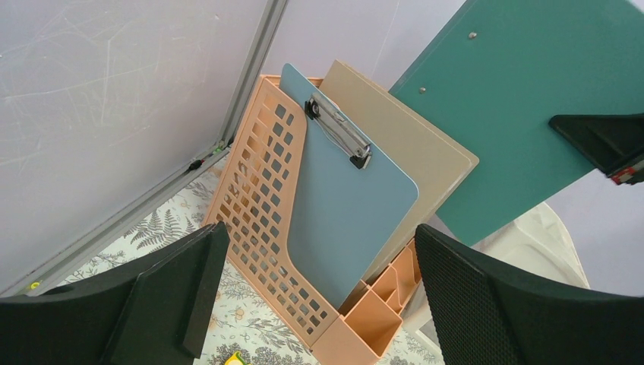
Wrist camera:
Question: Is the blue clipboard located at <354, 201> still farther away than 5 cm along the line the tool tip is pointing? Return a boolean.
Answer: True

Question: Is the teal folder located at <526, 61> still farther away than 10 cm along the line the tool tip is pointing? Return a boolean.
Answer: True

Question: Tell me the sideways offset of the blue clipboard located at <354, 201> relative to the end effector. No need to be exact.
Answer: I'd say 3 cm right.

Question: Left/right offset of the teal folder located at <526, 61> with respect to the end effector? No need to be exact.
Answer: That's 23 cm right.

